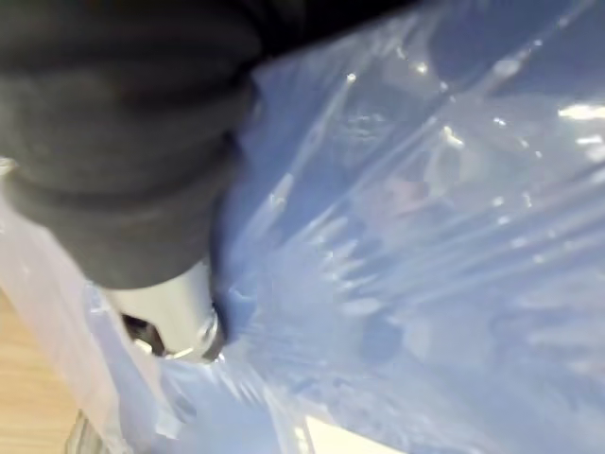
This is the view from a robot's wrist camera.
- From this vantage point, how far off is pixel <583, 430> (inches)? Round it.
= 5
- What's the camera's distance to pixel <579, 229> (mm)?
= 111
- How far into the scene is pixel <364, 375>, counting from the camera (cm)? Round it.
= 18
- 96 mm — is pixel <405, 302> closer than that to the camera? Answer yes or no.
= No.
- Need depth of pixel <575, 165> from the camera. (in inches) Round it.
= 4
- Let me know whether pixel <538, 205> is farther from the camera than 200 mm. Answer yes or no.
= No.
